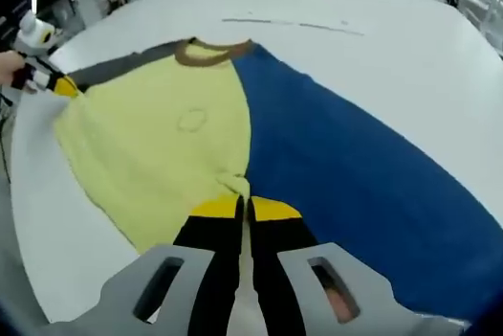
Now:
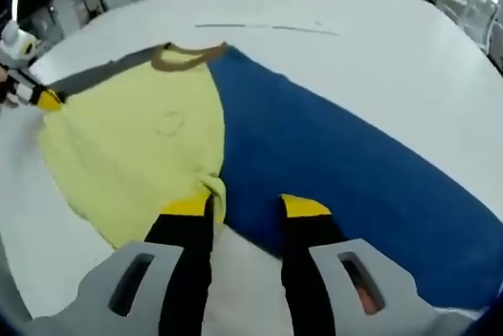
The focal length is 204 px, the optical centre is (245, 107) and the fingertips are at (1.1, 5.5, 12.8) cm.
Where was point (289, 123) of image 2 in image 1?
[313, 124]
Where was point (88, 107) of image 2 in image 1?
[109, 99]
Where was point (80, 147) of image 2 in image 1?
[99, 140]
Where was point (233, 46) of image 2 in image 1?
[258, 44]
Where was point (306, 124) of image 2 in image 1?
[330, 126]
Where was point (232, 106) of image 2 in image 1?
[258, 105]
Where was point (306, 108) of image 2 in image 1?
[330, 110]
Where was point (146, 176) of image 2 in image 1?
[170, 172]
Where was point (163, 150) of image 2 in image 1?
[187, 147]
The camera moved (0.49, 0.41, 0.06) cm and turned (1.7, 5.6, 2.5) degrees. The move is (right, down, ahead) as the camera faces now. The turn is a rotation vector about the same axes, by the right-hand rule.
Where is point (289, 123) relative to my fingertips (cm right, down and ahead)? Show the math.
Match in image 1: (313, 124)
Lens distortion: small
Corrected for the turn = (313, 124) rotated by (-1.7, -5.6, -2.5) degrees = (292, 127)
Disparity in y = 127 − 123 = 4 px, too small to triangulate
Estimated depth ≈ 16.8 cm
Right of the camera = (x − centre x) × depth ÷ focal length = (289 − 245) × 16.8 ÷ 204 = 3.6 cm
Down from the camera = (y − centre y) × depth ÷ focal length = (123 − 107) × 16.8 ÷ 204 = 1.3 cm
From the fingertips = (right, down, depth) − fingertips = (3.6, 1.3, 16.8) − (1.1, 5.5, 12.8) = (2.5, -4.2, 4.0) cm
Between the fingers? no
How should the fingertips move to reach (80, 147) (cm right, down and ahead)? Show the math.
Match in image 1: (99, 140)
Lens distortion: too large to triangulate
Estimated depth ≈ 17.0 cm
Right of the camera ≈ -18.6 cm
Down from the camera ≈ 4.5 cm
From the fingertips = (right, down, depth) − fingertips = (-18.6, 4.5, 17.0) − (1.1, 5.5, 12.8) = (-19.7, -1.0, 4.2) cm
Between the fingers? no
